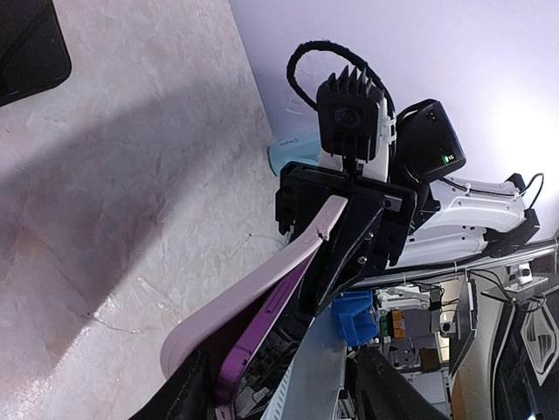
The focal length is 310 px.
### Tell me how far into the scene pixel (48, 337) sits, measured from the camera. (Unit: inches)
5.0 inches

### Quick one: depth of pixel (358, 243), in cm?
17.5 centimetres

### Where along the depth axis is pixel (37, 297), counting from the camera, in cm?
12.7 centimetres

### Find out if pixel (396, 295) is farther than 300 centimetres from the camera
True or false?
false

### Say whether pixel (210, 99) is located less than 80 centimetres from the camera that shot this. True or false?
true

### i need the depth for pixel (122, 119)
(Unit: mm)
214 millimetres

